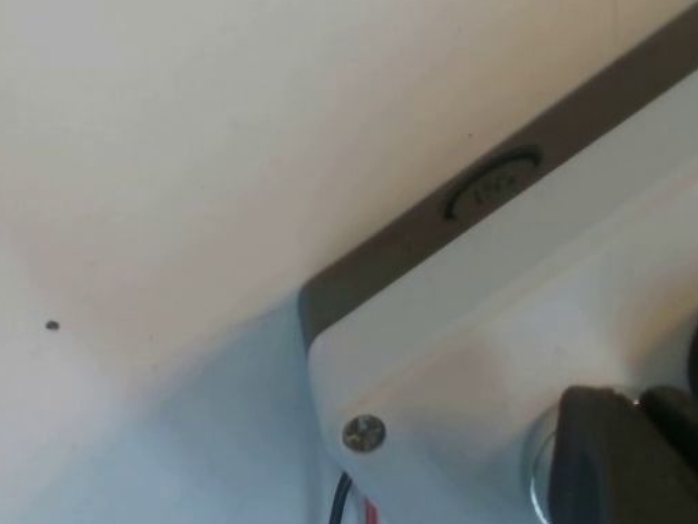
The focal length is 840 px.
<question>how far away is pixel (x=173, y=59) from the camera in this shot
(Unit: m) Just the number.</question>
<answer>0.192</answer>
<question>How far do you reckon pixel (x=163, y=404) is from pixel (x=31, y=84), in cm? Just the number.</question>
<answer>8.4</answer>
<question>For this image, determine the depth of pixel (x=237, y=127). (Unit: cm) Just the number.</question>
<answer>19.7</answer>
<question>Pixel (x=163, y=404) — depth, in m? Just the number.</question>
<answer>0.213</answer>
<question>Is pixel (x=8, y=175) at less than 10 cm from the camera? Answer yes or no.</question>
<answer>no</answer>
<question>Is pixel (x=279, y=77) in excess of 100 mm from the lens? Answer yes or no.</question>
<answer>yes</answer>
